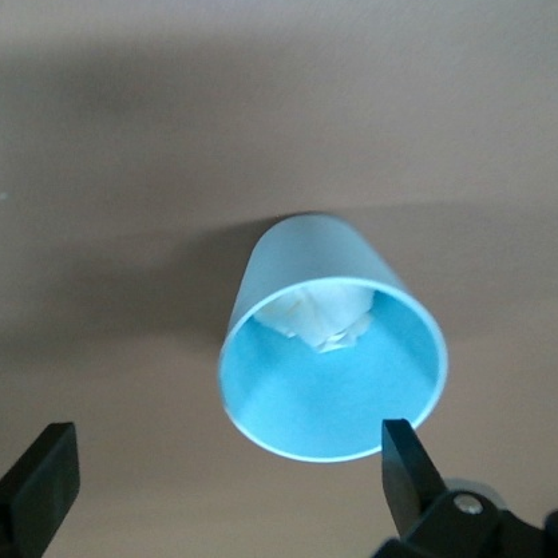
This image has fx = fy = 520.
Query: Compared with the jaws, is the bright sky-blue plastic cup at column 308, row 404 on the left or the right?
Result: Right
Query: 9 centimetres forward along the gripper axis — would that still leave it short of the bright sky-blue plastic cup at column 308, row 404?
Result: No
